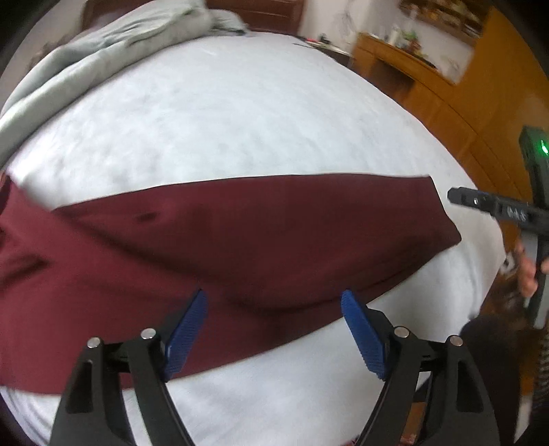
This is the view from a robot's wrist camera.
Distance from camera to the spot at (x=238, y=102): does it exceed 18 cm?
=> Yes.
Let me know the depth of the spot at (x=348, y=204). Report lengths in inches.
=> 10.0 in.
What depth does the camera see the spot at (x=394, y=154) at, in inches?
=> 14.0 in.
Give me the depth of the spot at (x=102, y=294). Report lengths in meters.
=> 0.144 m.
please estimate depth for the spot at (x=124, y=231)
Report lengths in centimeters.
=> 17.9 cm.
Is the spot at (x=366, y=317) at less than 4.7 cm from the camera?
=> No.
